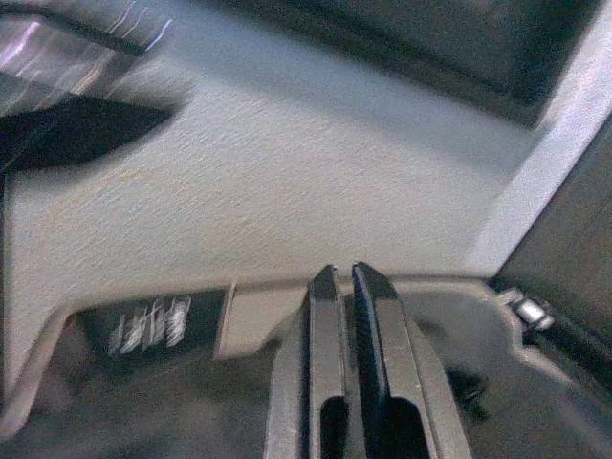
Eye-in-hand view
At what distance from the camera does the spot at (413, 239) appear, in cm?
About 56.0 centimetres.
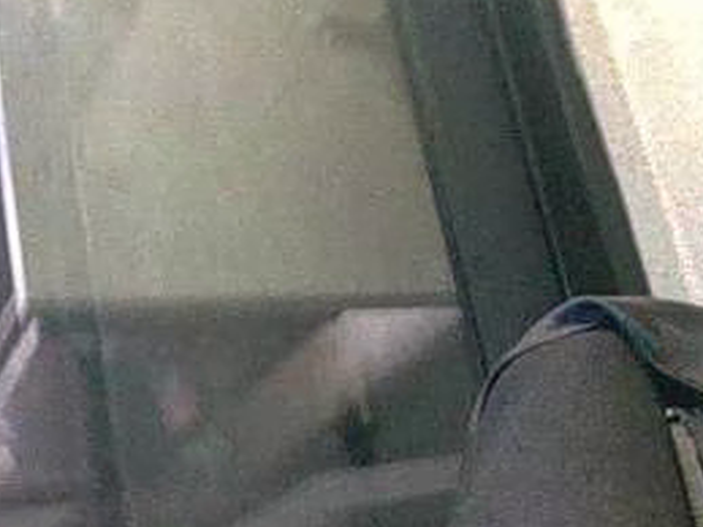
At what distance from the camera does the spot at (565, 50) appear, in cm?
About 73.9 centimetres.
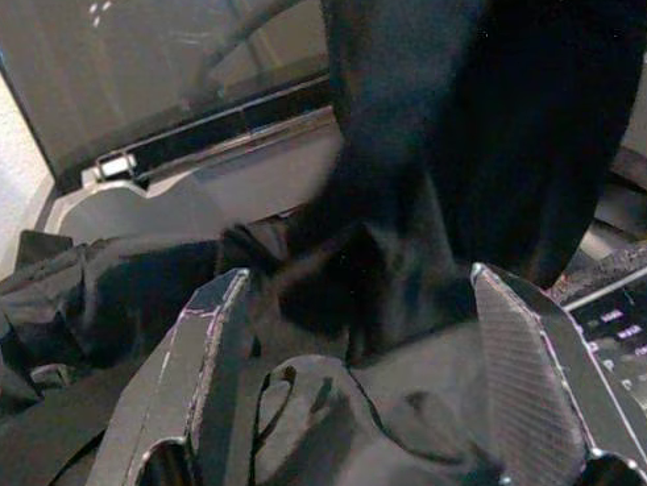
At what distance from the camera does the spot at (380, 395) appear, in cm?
About 18.7 centimetres.
